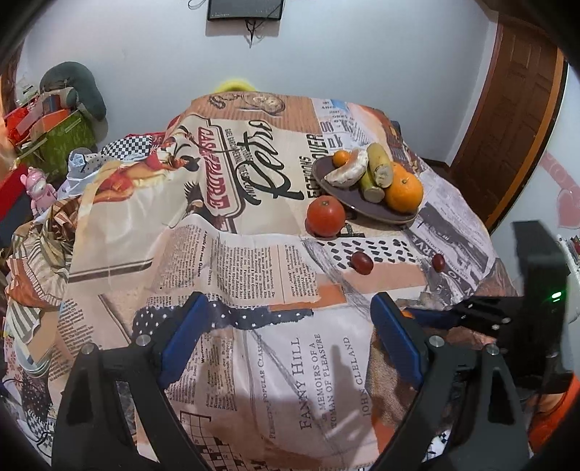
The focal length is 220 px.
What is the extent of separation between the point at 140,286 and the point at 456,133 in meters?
2.546

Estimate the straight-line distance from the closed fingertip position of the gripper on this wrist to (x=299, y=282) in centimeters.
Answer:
9.6

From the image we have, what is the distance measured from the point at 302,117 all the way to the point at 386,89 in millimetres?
1196

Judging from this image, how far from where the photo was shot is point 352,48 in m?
1.001

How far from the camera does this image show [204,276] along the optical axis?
0.192m

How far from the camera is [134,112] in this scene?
984mm

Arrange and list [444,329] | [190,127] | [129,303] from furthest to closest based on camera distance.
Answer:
1. [190,127]
2. [129,303]
3. [444,329]

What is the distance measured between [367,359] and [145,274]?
0.253m

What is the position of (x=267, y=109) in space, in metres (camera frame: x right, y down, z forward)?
(-0.062, -0.334, 0.531)

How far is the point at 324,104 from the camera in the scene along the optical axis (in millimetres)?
606

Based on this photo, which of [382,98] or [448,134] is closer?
[382,98]

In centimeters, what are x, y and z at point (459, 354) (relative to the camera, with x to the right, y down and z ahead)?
(6.2, 4.5, 5.5)

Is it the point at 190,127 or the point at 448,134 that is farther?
the point at 448,134

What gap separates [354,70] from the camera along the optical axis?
1.121 metres

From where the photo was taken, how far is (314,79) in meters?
1.146

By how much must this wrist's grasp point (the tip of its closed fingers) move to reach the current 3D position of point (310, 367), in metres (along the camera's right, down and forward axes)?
(0.016, 0.074, 0.027)

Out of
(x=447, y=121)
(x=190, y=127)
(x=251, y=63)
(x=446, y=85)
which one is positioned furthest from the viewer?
(x=447, y=121)

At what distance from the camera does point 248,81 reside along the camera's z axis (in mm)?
1084

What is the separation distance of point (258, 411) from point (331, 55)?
155.2cm

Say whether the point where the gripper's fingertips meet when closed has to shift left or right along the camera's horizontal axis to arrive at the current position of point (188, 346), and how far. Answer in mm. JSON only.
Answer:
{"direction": "left", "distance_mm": 44}

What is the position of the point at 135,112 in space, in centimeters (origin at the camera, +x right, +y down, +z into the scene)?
(-97.3, -76.4, 98.8)

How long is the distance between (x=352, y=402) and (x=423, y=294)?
155 millimetres

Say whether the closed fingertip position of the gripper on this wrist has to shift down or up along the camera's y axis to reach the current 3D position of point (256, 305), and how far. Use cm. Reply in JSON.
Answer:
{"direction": "down", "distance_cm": 3.2}

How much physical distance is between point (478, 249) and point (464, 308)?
247 mm

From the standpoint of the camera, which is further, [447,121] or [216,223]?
[447,121]

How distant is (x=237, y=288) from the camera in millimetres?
209

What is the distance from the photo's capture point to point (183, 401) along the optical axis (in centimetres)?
12.5
